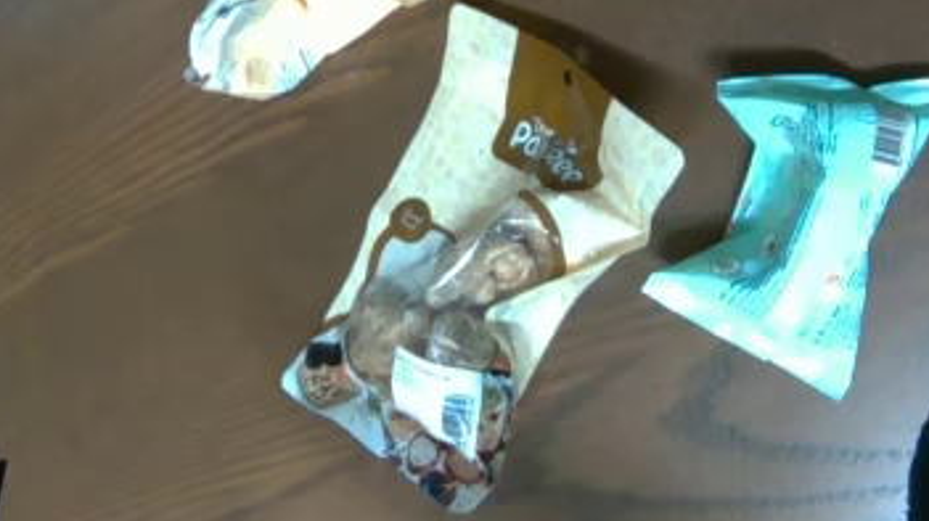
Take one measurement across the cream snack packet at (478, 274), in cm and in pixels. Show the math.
Real span ≈ 20.6 cm
Endpoints: (392, 461), (576, 66)
Apparent span = sqrt((576 - 392)^2 + (461 - 66)^2) = 436 px
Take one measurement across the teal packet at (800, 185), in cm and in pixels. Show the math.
Real span ≈ 11.2 cm
Endpoints: (742, 348), (838, 80)
Apparent span = sqrt((838 - 742)^2 + (348 - 80)^2) = 285 px
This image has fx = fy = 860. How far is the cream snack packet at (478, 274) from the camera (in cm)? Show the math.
Depth = focal length * real span / apparent span = 860 * 20.6 / 436 = 40.6 cm
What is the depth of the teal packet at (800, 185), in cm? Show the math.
Depth = focal length * real span / apparent span = 860 * 11.2 / 285 = 33.8 cm
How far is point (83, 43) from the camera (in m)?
0.591
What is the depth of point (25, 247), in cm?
61.6
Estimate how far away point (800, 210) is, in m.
0.324
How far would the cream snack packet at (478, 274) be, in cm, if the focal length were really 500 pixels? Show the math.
Depth = focal length * real span / apparent span = 500 * 20.6 / 436 = 23.6 cm
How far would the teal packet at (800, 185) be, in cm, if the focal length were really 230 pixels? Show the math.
Depth = focal length * real span / apparent span = 230 * 11.2 / 285 = 9.0 cm
